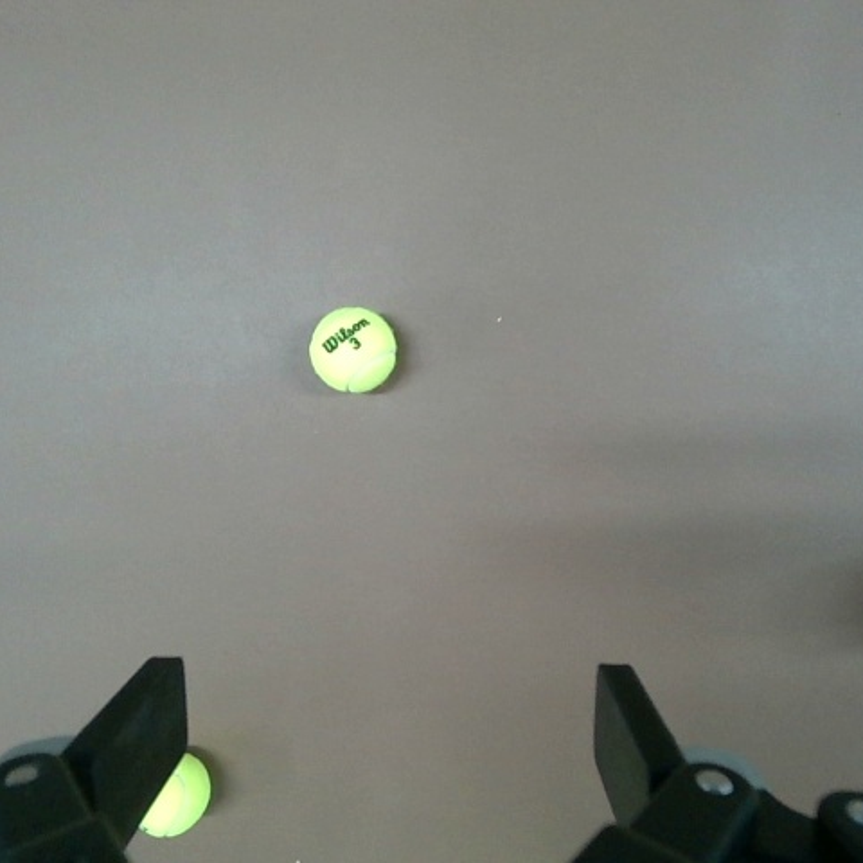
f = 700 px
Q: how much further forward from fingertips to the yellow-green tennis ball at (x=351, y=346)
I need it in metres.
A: Around 0.378 m to go.
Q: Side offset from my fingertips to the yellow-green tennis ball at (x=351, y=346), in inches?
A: Roughly 2.1 in left.
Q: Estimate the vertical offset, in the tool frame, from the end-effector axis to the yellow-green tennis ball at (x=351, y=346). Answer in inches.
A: The gripper should go 4.0 in up.
